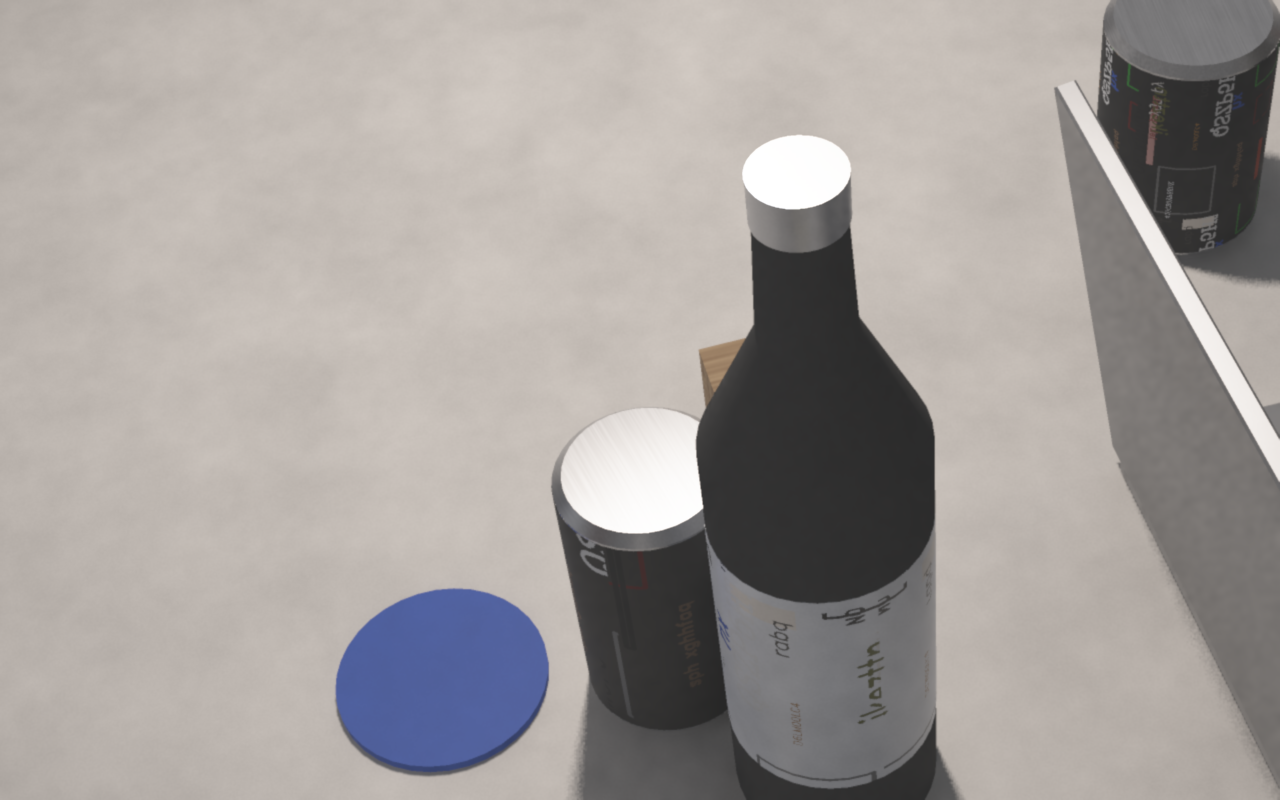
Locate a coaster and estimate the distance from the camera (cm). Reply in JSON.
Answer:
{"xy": [442, 680], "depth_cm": 88.3}

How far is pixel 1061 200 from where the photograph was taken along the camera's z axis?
103.4 cm

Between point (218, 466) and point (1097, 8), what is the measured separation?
0.49 meters

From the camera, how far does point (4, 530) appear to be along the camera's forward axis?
965 millimetres

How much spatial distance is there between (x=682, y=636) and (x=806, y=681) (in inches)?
3.16

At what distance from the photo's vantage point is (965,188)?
1046mm

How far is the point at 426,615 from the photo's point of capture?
905 millimetres

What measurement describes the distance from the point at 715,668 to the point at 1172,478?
0.18m

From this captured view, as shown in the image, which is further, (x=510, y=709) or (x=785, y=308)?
(x=510, y=709)

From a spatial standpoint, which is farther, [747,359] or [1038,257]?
[1038,257]

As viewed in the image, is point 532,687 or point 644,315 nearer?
point 532,687

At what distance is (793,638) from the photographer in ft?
2.38

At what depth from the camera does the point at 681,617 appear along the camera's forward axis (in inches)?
31.65

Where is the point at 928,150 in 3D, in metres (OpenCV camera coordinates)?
(0.138, -0.119, 1.066)

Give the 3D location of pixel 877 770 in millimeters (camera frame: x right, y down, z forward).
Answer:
(84, 131, 787)

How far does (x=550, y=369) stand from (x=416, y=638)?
155mm

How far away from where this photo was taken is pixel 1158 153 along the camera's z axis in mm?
957

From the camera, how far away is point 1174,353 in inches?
28.55

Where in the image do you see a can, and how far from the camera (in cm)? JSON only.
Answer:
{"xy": [1191, 109], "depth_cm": 93.4}
